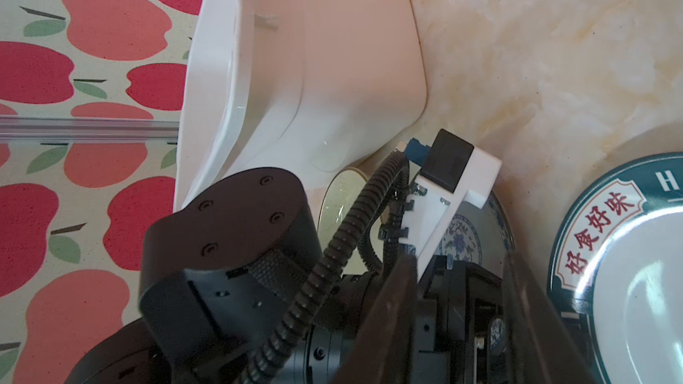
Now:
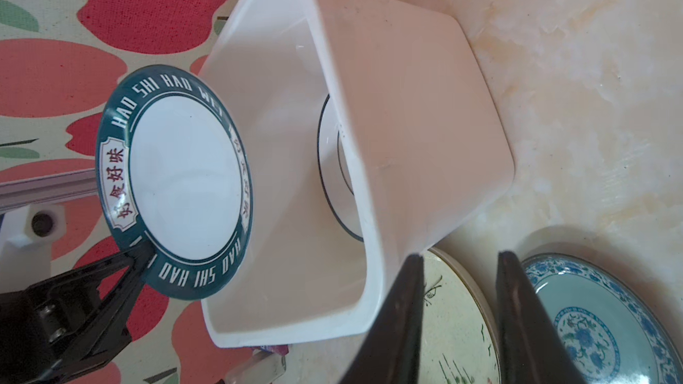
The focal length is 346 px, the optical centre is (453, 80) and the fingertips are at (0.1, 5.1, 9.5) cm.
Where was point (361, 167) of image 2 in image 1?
[239, 11]
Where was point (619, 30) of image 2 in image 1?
out of view
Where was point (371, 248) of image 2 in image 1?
[232, 72]
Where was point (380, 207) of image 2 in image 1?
[246, 44]
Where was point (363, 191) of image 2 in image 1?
[237, 30]
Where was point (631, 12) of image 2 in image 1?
out of view
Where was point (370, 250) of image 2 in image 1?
[231, 74]
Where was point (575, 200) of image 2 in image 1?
[464, 115]
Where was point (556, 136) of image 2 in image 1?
[456, 61]
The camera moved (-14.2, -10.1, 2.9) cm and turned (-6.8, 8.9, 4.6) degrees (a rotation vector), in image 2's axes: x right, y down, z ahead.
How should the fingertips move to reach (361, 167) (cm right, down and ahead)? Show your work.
In image 1: (239, 11)
Lens distortion: small
With the camera's turn undone = (239, 11) rotated by (6.8, -8.9, -4.6) degrees = (140, -22)
Parallax in x = 140 - 361 = -221 px
Pixels from centre = 140 - 453 = -313 px
Depth = (focal length * move right - pixels from centre * move ahead) / parallax = (346 * (-14.2) - (-313) * 2.9) / (-221) = (-4913.2 - (-907.7)) / (-221) = -4005.5 / (-221) = 18.1 cm
Right of the camera ≈ -4.8 cm
Down from the camera ≈ 4.3 cm
Offset = (right, down, depth) - fingertips = (-4.8, 4.3, 18.1) - (0.1, 5.1, 9.5) = (-4.9, -0.8, 8.6) cm
Between the fingers? no
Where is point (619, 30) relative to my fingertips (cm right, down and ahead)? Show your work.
In image 1: out of view, so can't triangulate
Depth ≈ 26.6 cm
Right of the camera ≈ 12.7 cm
Down from the camera ≈ -3.6 cm
Offset = (right, down, depth) - fingertips = (12.7, -3.6, 26.6) - (0.1, 5.1, 9.5) = (12.6, -8.7, 17.1) cm
Between the fingers? no
